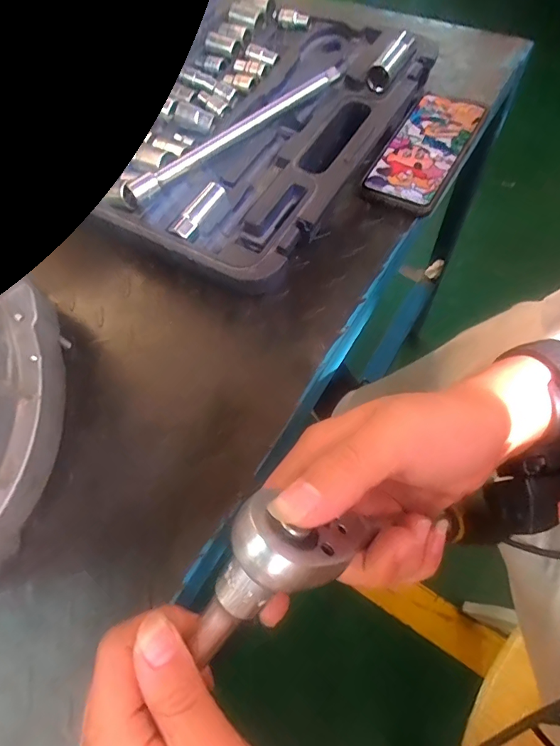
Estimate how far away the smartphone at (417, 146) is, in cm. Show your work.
Edges: (452, 98), (391, 202)
True size across the line of sight ~ 12.5 cm
Apparent size = sqrt((452 - 391)**2 + (202 - 98)**2) = 121 px
Focal length ~ 440 px
Distance = focal length * true size / apparent size = 440 * 12.5 / 121 = 45.5 cm
